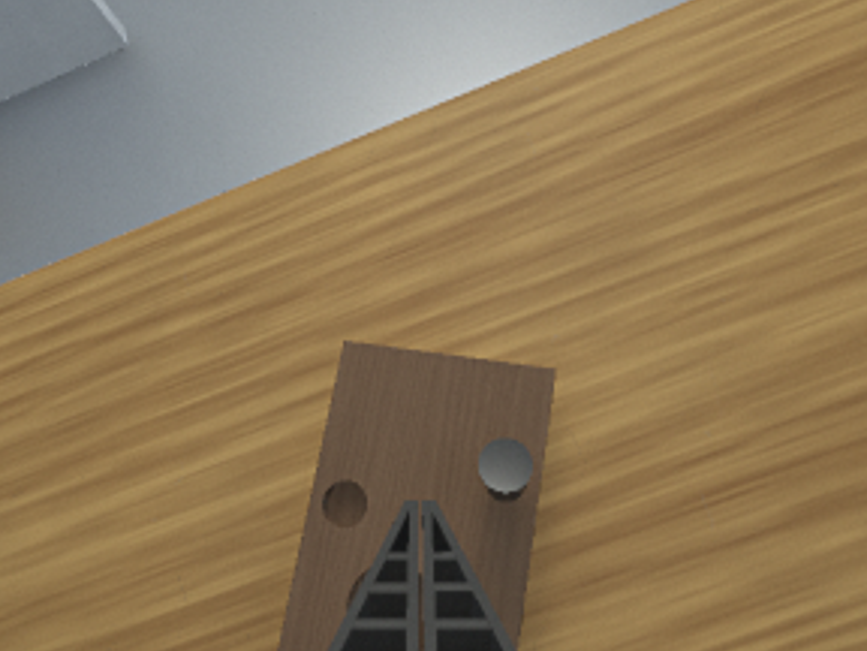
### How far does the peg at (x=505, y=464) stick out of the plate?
6.1 centimeters

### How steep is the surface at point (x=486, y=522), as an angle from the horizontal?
0 degrees

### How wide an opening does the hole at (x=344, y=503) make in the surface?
1.7 centimeters

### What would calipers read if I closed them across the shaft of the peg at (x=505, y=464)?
1.4 centimeters

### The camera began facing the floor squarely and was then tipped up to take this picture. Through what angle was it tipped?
20 degrees

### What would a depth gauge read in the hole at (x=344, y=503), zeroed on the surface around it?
0.7 centimeters

